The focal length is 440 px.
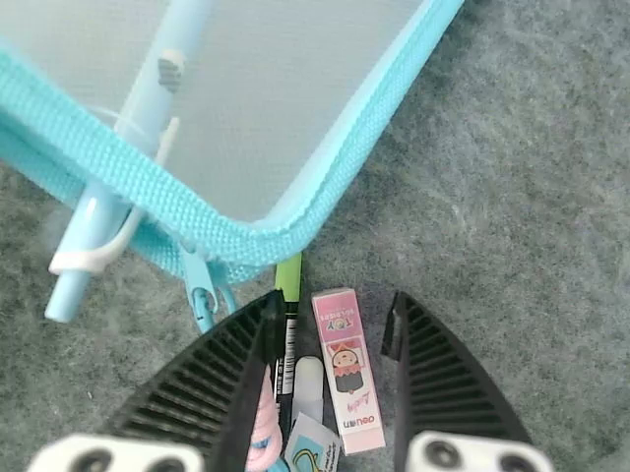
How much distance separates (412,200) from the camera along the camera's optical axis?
18.6 centimetres

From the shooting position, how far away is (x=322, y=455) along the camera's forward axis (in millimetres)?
176

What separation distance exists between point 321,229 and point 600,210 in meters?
0.12

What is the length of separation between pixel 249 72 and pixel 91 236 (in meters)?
0.11

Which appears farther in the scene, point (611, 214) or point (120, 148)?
point (611, 214)

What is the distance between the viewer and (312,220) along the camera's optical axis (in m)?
0.11

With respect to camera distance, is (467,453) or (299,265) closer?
(467,453)

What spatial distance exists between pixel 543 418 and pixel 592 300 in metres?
0.05

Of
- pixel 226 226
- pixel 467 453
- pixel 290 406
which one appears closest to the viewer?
pixel 467 453

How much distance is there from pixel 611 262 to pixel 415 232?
0.278 ft

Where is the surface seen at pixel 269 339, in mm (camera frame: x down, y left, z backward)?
(28, 15, -118)

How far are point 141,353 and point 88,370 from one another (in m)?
0.02

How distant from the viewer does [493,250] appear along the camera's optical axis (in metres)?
0.19

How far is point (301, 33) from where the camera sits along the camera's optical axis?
18.8 centimetres

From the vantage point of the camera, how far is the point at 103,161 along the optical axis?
0.09 meters

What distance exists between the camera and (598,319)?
0.19 metres

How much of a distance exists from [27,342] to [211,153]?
4.03 inches

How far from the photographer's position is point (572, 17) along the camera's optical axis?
197 mm

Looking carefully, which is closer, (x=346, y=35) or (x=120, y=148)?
(x=120, y=148)

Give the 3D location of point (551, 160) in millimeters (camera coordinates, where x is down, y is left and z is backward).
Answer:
(-32, -97, -191)

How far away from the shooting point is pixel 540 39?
0.20 m

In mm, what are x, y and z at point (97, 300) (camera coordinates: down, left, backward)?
(25, 89, -174)

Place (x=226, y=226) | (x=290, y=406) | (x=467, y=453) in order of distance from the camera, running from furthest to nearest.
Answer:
(x=290, y=406)
(x=226, y=226)
(x=467, y=453)
